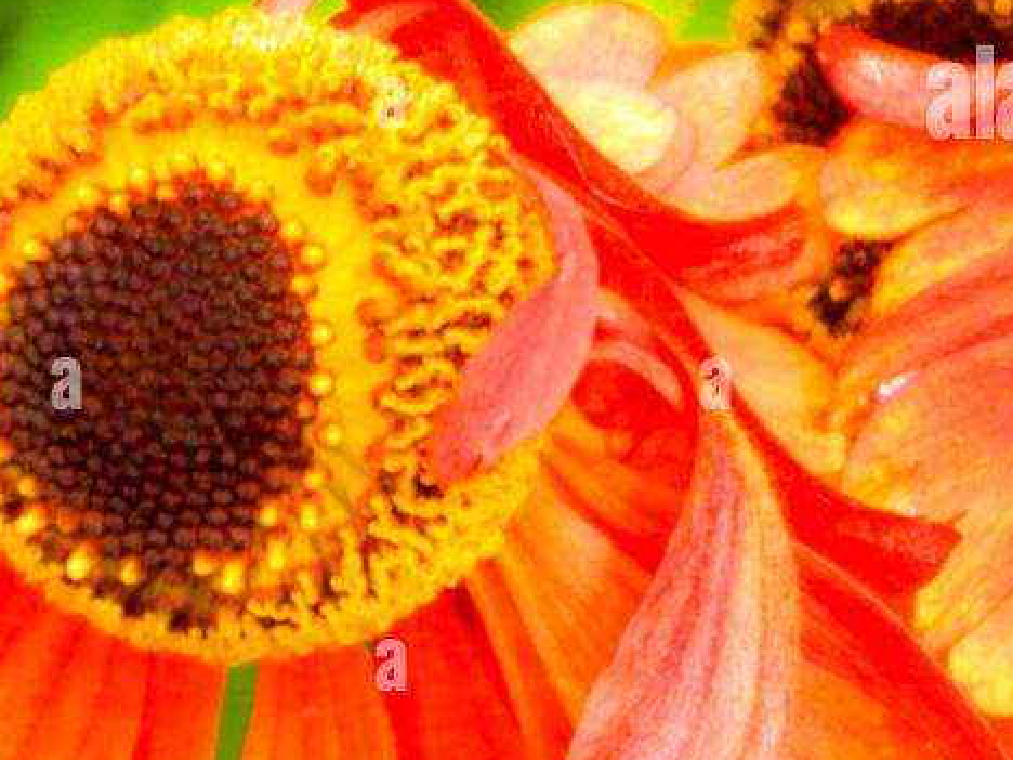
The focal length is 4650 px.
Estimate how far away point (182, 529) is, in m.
0.14
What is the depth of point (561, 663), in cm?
14.8
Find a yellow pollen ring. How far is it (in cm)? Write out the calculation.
Pixel: (228, 336)
Edge pixels: (167, 650), (291, 20)
Apparent size = √((291 - 167)² + (650 - 20)²) = 642 px
Actual size ≈ 2.0 cm
Depth = focal length · actual size / apparent size = 4650 · 2.0 / 642 = 14.5 cm
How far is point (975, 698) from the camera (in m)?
0.15
